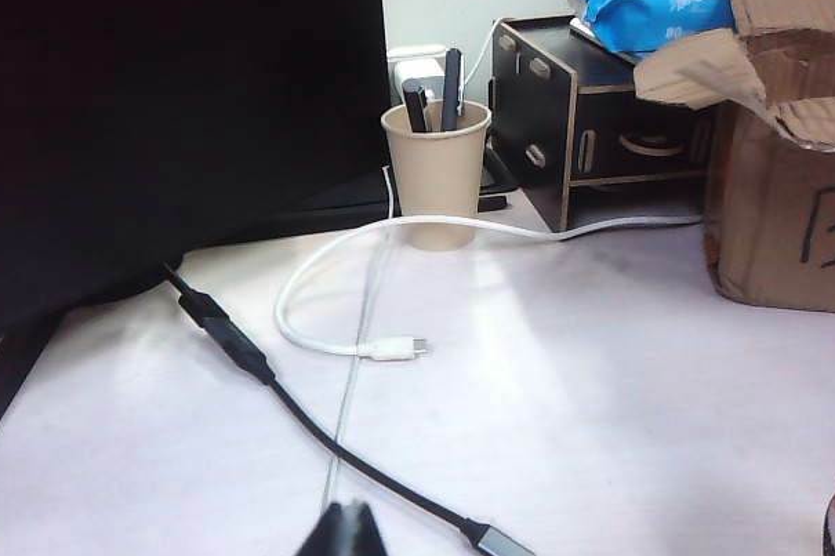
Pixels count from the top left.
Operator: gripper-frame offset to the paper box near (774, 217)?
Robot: 8.1 inches to the right / 2.4 inches down / 10.1 inches forward.
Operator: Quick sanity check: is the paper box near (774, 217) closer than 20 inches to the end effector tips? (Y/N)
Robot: Y.
